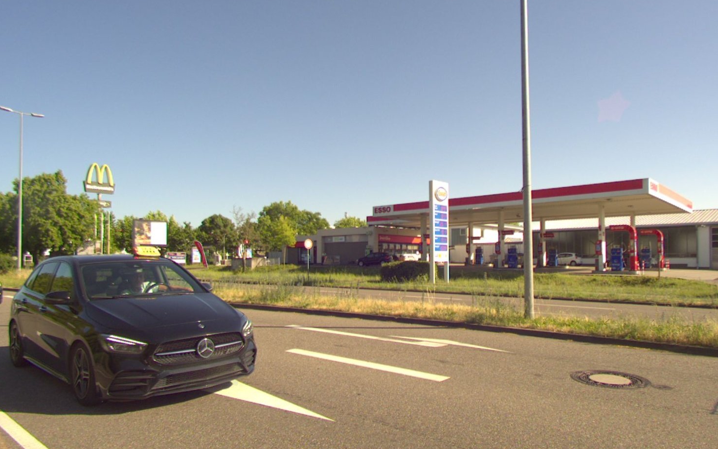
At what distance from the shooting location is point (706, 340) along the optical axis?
703 cm

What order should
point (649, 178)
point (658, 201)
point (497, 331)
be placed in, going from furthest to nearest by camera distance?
point (658, 201)
point (649, 178)
point (497, 331)

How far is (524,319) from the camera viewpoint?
9209 millimetres

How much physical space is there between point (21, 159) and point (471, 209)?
101ft

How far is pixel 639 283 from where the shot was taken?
26.6 meters

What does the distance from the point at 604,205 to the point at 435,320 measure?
99.4 ft

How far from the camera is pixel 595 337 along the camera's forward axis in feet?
25.8

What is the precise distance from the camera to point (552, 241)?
57.2 metres

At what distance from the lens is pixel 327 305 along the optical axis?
1261cm

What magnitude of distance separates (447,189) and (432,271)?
5520 millimetres

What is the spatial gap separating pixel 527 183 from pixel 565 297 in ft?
42.9

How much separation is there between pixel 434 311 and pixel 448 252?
852 inches

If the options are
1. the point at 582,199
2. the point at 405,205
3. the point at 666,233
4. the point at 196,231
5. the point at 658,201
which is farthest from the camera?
the point at 196,231

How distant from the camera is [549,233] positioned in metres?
57.4

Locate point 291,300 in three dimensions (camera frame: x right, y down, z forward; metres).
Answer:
(-1.87, 2.06, 13.59)

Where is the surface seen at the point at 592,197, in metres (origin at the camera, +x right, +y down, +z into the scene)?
(15.64, -1.75, 32.29)

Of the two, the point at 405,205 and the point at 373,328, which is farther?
the point at 405,205

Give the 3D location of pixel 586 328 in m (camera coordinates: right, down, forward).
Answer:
(3.93, 1.75, 8.25)

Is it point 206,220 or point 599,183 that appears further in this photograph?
point 206,220

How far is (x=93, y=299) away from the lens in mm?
6586

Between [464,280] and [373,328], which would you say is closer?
[373,328]

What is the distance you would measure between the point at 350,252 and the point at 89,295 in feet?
167

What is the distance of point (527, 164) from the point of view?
9.48 metres
